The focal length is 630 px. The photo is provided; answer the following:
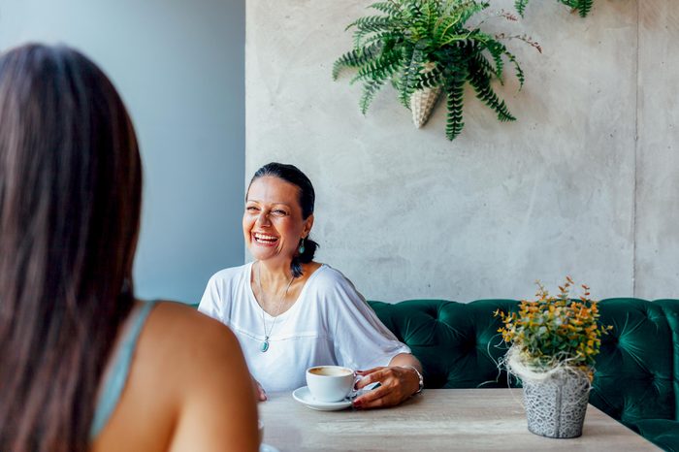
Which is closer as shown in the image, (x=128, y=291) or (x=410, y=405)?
(x=128, y=291)

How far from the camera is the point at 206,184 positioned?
273 cm

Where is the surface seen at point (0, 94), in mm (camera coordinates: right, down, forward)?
(-311, -121, 575)

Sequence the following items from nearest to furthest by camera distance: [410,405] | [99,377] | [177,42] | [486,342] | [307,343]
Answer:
1. [99,377]
2. [410,405]
3. [307,343]
4. [486,342]
5. [177,42]

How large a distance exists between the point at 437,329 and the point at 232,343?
1.71 metres

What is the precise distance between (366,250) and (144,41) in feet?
4.12

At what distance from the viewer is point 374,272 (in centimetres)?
263

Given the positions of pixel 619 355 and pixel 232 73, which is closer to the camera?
pixel 619 355

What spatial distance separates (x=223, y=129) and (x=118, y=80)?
18.6 inches

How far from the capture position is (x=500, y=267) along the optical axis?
8.71 feet

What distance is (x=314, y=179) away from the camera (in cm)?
262

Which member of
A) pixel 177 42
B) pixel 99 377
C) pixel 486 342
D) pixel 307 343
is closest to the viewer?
pixel 99 377

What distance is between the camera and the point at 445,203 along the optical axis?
8.66 feet

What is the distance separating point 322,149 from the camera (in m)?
2.61

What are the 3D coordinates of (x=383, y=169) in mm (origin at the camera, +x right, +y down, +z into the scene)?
(184, -237, 2615)

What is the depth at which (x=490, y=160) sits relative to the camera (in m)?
2.64

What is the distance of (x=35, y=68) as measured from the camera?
581 millimetres

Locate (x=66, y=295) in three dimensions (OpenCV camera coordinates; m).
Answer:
(-0.25, 0.06, 0.57)

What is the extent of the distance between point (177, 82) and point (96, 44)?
343 millimetres

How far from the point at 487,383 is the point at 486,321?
219 mm

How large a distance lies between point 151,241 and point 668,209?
86.9 inches

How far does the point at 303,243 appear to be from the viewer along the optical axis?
80.2 inches

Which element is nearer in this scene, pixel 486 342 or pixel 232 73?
pixel 486 342
